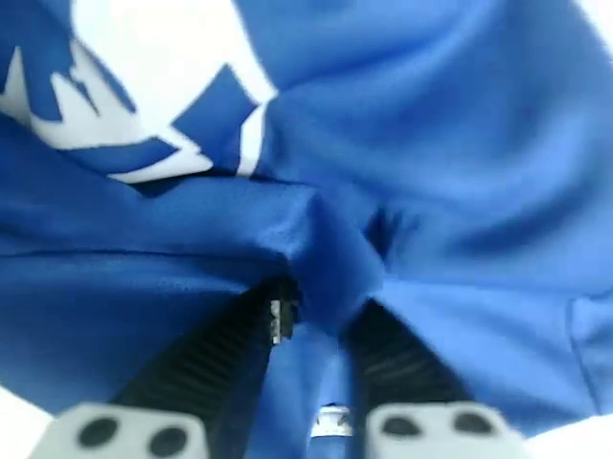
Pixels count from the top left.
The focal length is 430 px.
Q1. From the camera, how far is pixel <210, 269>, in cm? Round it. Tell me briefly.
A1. Relative to the camera, pixel <210, 269> sits at a depth of 13 centimetres.

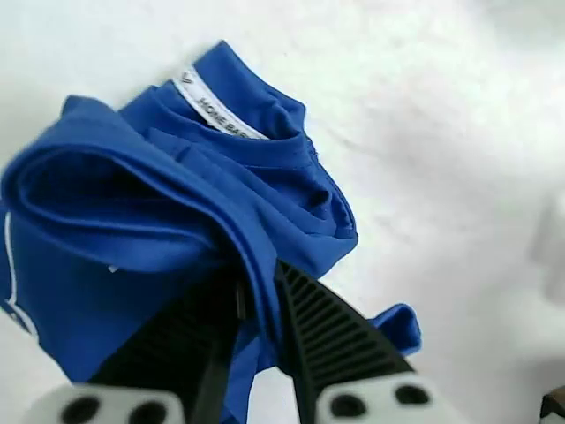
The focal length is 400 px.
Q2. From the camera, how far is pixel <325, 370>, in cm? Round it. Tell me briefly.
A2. Relative to the camera, pixel <325, 370> sits at a depth of 8 centimetres.

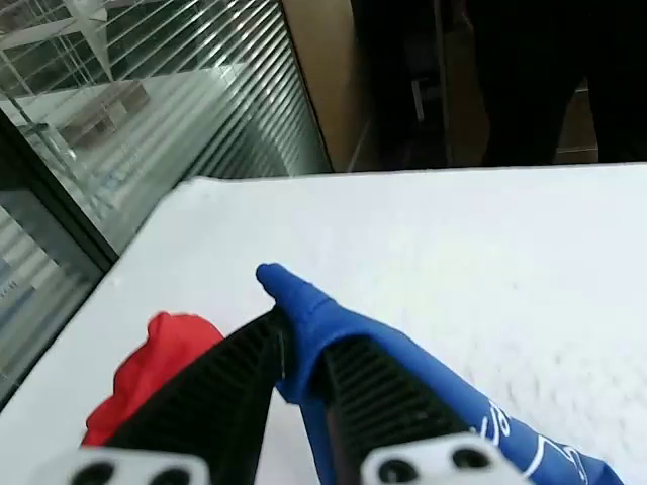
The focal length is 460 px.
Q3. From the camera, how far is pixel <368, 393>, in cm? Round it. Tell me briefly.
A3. Relative to the camera, pixel <368, 393> sits at a depth of 10 centimetres.

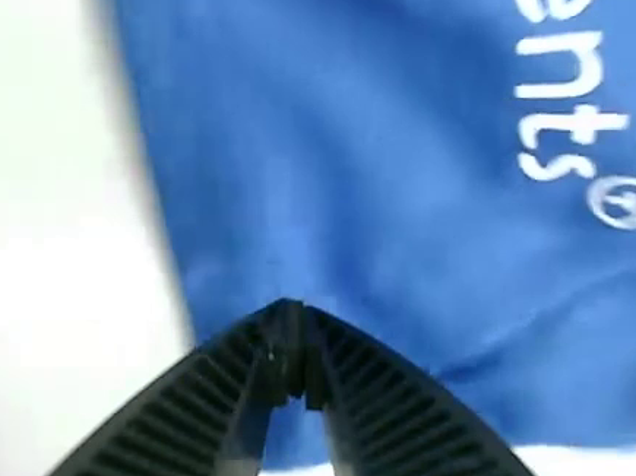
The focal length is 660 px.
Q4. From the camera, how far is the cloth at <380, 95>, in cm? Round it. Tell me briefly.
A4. Relative to the camera, the cloth at <380, 95> sits at a depth of 14 centimetres.

